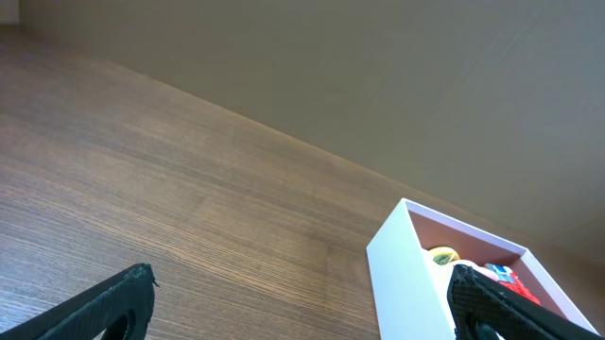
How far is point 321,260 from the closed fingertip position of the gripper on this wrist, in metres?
0.275

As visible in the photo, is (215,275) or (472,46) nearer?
(215,275)

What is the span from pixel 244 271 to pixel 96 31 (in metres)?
0.537

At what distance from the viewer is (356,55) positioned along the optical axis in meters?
0.538

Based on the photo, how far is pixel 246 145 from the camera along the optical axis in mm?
513

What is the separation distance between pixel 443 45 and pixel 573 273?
0.545m

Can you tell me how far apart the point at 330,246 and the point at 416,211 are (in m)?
0.115

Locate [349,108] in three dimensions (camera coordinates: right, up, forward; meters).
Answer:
(0.087, 0.120, 0.585)

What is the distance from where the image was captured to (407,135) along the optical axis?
0.603 metres

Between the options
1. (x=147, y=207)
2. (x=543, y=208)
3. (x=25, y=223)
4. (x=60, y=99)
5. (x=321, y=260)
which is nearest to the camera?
(x=25, y=223)

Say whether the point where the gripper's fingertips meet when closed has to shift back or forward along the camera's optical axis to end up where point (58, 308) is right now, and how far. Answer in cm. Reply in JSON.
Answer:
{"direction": "back", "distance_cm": 3.0}

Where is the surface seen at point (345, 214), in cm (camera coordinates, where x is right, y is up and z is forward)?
(6.3, -6.6, 46.1)

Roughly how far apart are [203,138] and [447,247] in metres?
0.383

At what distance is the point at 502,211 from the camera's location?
672mm

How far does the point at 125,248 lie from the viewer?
0.271 meters

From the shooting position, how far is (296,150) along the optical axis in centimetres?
57.6

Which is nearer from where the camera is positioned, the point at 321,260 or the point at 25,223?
the point at 25,223

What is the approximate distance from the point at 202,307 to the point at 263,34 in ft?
1.474

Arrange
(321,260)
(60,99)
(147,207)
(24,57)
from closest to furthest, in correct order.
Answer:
(147,207)
(321,260)
(60,99)
(24,57)

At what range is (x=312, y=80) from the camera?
566mm

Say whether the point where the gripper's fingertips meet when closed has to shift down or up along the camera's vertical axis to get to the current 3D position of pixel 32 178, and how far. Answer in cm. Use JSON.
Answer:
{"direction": "up", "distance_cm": 2.7}

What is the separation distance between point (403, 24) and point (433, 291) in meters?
0.432

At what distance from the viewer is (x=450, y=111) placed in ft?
1.880

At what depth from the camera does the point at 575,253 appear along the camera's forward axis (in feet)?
2.352

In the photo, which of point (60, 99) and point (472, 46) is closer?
point (60, 99)

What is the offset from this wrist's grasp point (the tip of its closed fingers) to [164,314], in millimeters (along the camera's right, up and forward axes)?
(-108, -79, 143)

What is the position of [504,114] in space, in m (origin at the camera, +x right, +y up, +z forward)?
(0.375, 0.105, 0.568)
